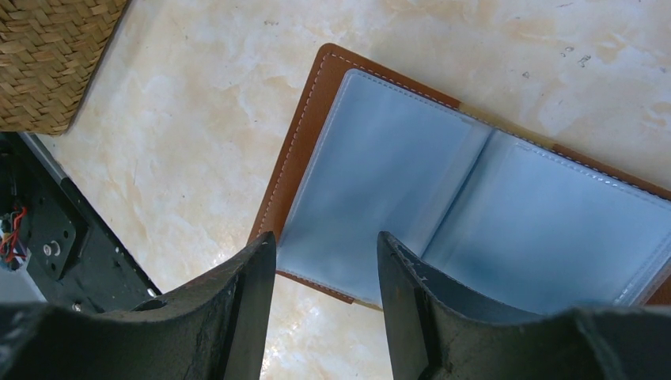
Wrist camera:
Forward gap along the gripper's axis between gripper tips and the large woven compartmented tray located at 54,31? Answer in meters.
0.122 meters

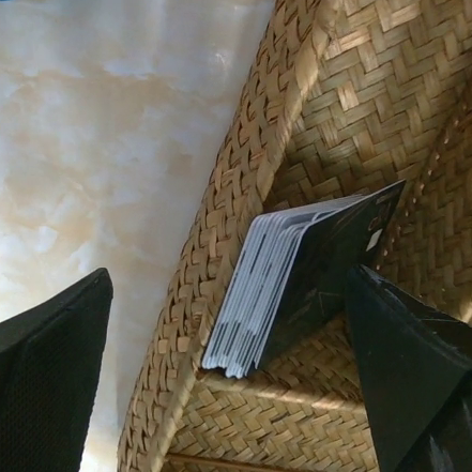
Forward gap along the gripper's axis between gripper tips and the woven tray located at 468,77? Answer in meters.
0.074 meters

